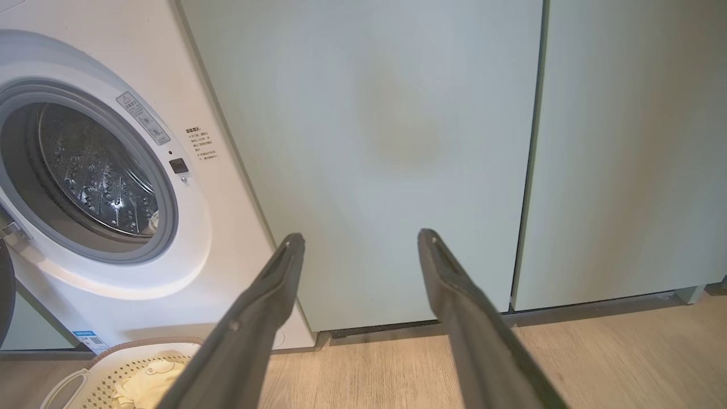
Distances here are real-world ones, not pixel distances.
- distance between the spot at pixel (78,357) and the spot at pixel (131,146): 0.75 meters
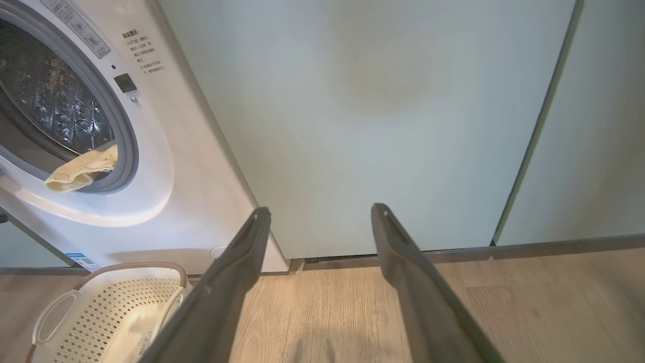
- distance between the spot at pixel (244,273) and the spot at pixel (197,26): 0.29 meters
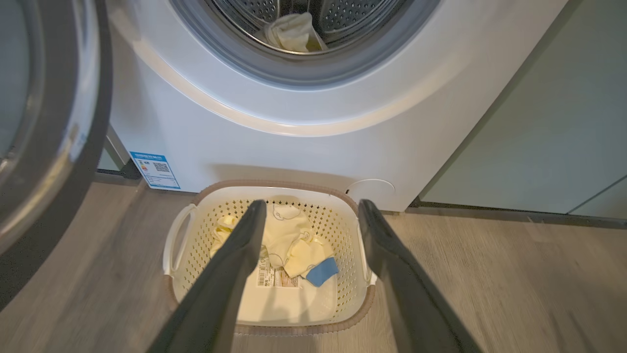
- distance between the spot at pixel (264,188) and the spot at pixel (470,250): 0.52 meters
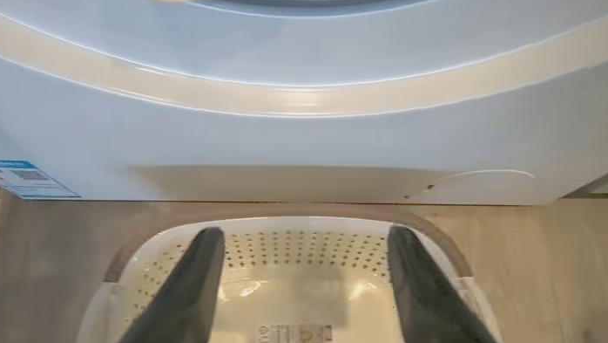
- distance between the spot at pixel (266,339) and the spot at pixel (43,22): 0.36 meters
